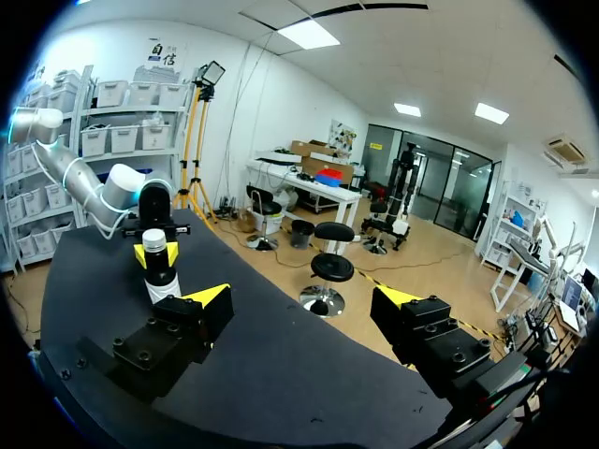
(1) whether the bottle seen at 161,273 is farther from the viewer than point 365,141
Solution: No
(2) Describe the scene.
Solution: A wide fisheye view shows a bright lab or workshop with a dark table in front, where black gripper jaws with yellow tips reach in from the bottom. On the left, a white robot arm is at a bottle on the table, with shelves of white bins behind it. Further back are black stools, a white table with boxes on it, and a glass partition.
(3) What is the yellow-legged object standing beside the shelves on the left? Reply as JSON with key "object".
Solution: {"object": "tripod with a work light"}
